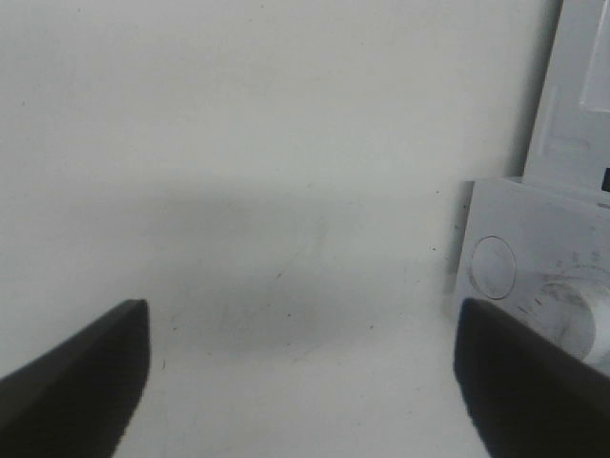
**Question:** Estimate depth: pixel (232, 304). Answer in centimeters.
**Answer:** 28.1 cm

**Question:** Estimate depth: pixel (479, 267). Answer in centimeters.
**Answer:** 28.6 cm

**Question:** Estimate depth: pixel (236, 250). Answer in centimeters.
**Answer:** 27.3 cm

